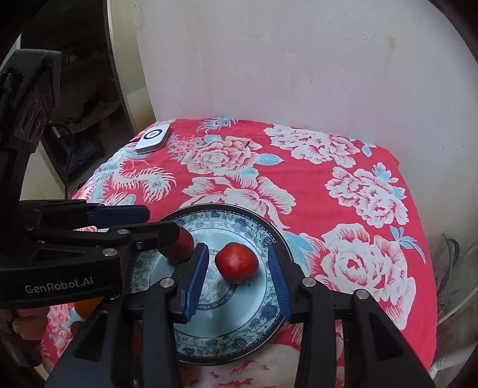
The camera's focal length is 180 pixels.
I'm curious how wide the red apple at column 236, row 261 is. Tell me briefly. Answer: My estimate is 0.03 m.
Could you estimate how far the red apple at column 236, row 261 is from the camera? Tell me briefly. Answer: 0.13 m.
